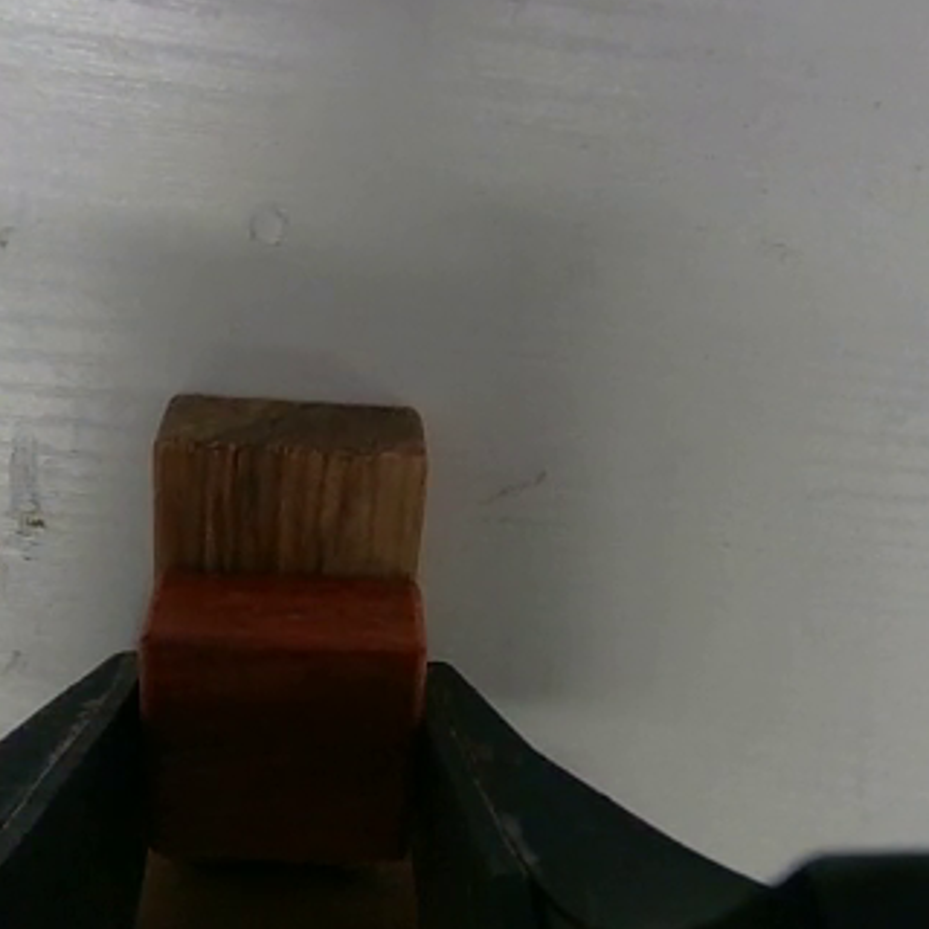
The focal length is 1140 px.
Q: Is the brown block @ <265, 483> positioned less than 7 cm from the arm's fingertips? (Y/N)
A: Y
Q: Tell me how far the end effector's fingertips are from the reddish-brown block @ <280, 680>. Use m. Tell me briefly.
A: The reddish-brown block @ <280, 680> lies roughly 0.030 m from the fingertips.
